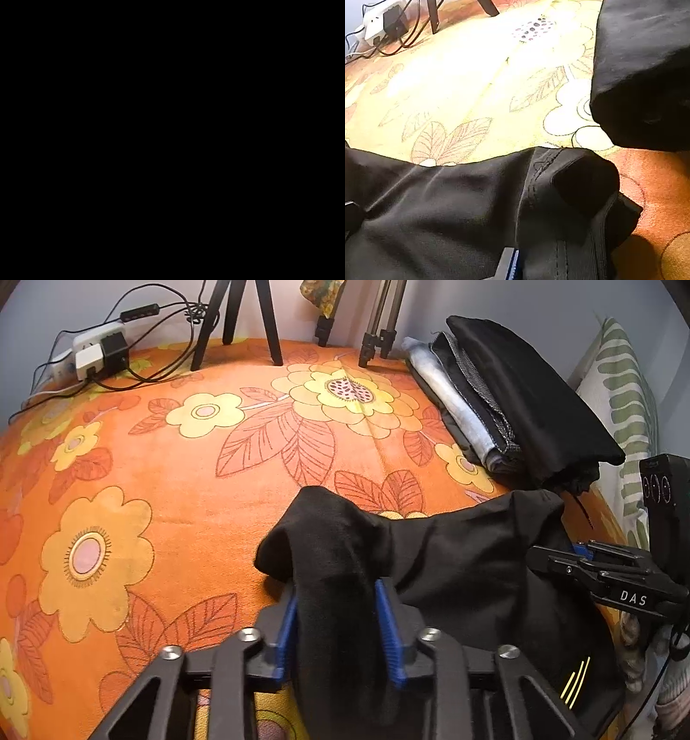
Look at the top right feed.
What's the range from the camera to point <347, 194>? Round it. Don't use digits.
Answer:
nineteen centimetres
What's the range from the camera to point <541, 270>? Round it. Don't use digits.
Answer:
ten centimetres
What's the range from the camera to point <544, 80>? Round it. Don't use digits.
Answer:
twenty-three centimetres
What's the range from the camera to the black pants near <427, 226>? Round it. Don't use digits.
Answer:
fifteen centimetres
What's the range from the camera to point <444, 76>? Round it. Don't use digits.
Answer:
thirty centimetres
